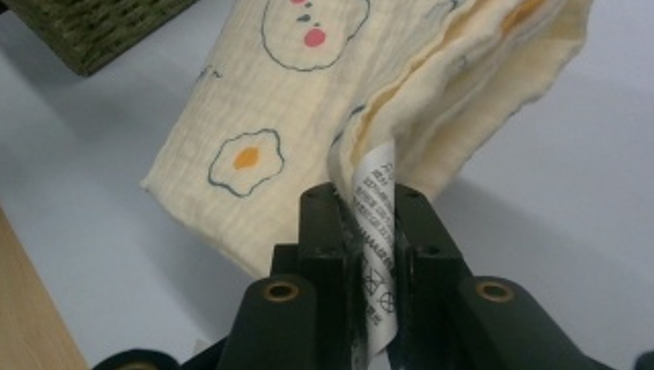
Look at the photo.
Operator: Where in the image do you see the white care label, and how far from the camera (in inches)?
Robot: (375, 217), 3.4 inches
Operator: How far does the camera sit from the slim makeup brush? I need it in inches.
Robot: not in frame
